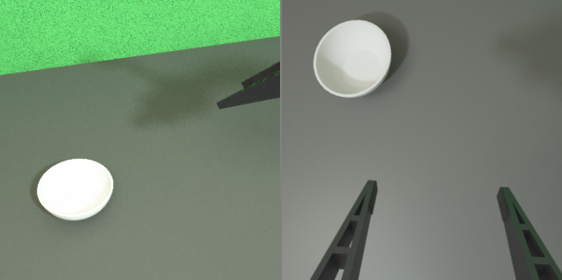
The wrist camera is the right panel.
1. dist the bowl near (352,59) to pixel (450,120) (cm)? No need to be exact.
17 cm
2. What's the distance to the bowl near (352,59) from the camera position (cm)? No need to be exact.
36 cm
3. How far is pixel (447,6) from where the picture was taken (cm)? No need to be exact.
36 cm
